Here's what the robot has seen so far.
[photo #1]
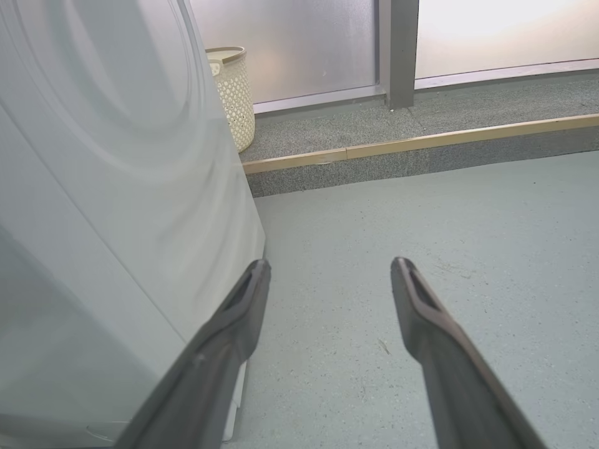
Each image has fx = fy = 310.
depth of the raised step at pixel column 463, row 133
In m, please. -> About 0.849m from the camera.
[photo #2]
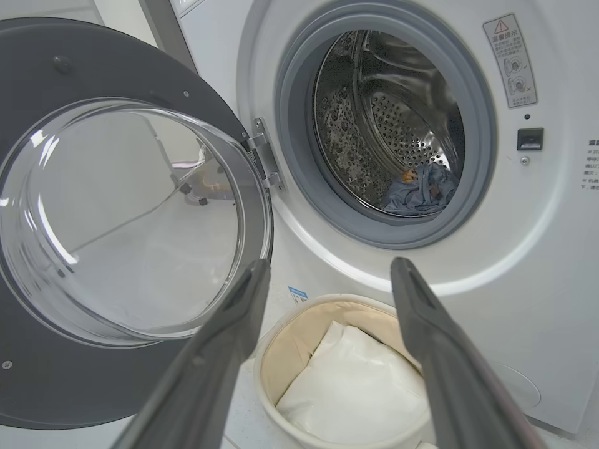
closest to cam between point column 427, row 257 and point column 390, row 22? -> Point column 390, row 22 sits closer.
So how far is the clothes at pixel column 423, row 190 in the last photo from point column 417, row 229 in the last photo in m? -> Somewhere around 0.103m.
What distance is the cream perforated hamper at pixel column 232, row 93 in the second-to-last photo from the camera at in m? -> Somewhere near 0.810m.
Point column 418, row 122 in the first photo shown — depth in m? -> The camera is 0.926m from point column 418, row 122 in the first photo shown.
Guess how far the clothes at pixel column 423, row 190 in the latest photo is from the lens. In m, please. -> Around 0.517m.
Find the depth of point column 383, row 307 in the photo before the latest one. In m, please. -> That's 0.597m.
